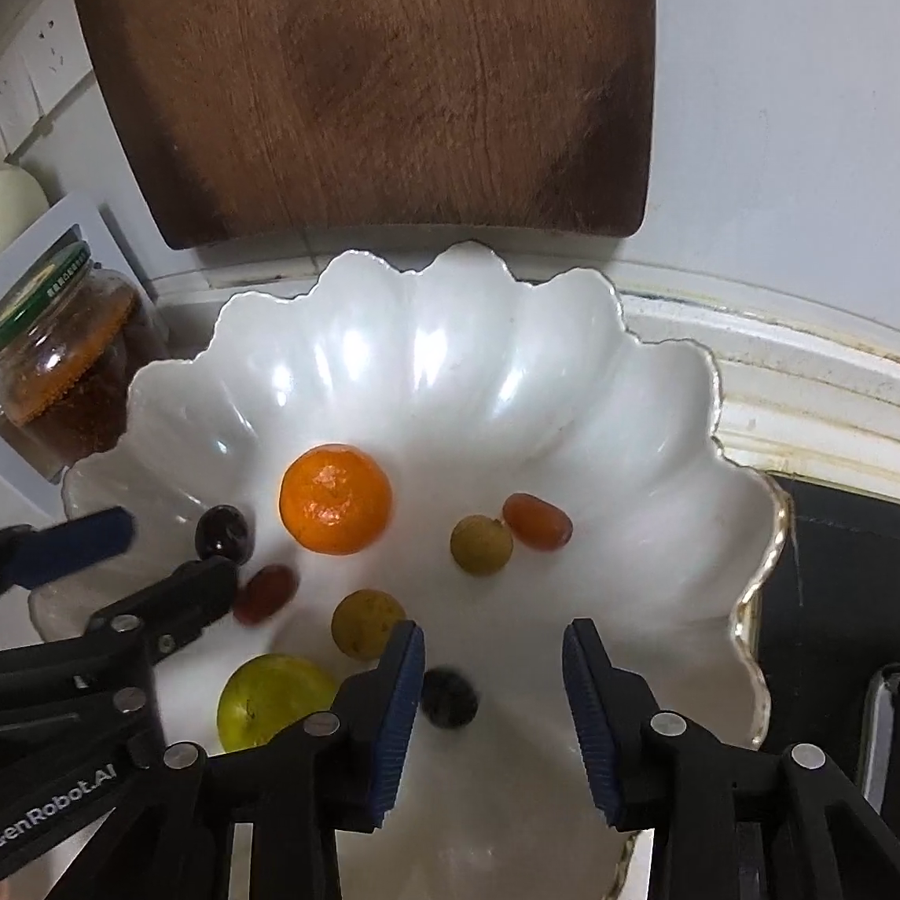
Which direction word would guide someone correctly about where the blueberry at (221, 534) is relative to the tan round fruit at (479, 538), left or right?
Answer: Left.
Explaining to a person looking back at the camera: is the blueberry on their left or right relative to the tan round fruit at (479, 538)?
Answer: Right.
